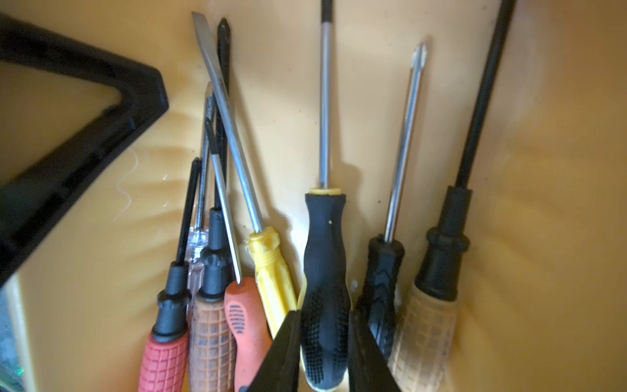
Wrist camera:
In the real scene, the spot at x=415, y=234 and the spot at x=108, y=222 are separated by thirteen centimetres, point to point.
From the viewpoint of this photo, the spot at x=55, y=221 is seven centimetres away.
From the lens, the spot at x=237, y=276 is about eleven centimetres away.
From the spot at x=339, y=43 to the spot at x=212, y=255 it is eleven centimetres.
